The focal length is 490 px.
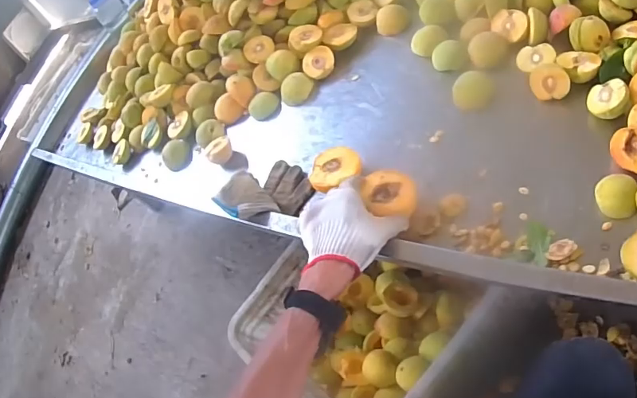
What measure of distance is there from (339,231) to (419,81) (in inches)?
14.34

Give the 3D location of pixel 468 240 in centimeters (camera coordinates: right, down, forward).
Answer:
(18.8, 5.3, 59.5)

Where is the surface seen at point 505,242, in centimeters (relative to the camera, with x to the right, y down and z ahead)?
(22.7, 5.5, 56.7)

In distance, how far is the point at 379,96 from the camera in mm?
810

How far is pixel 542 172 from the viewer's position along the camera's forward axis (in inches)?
23.59

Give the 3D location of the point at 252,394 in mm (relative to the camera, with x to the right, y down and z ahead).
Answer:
(-74, 183, 443)

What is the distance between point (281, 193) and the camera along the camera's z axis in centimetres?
77.7

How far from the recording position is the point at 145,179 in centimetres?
101.1

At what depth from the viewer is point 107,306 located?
1527 mm

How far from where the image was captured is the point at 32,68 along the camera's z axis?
11.709ft

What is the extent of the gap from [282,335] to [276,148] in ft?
1.51

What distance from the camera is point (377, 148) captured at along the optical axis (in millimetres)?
754

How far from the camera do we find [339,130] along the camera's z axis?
32.09 inches

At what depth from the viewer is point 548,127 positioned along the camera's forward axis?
62.4cm
